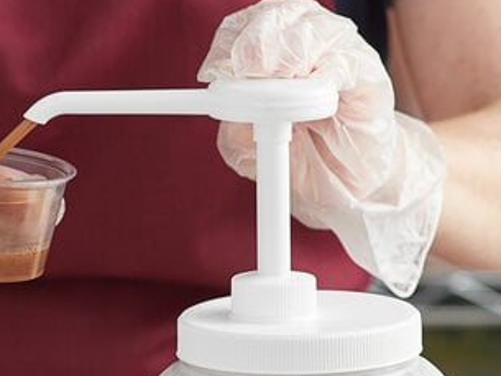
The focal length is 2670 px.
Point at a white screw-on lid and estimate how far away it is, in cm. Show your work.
Position in the image: (303, 339)
Edges: (178, 342), (419, 332)
Size in the image = √((419 - 178)² + (342 - 332)²) = 241 px
Actual size ≈ 10.5 cm
Depth = focal length × actual size / size in the image = 2670 × 10.5 / 241 = 116.3 cm
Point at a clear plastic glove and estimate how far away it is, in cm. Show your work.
Position in the image: (344, 148)
Edges: (252, 7), (422, 266)
Size in the image = √((422 - 252)² + (266 - 7)²) = 310 px
Actual size ≈ 15.8 cm
Depth = focal length × actual size / size in the image = 2670 × 15.8 / 310 = 136.1 cm
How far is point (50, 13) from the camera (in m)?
1.611
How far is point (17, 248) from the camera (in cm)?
125.7
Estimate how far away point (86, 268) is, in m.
1.617
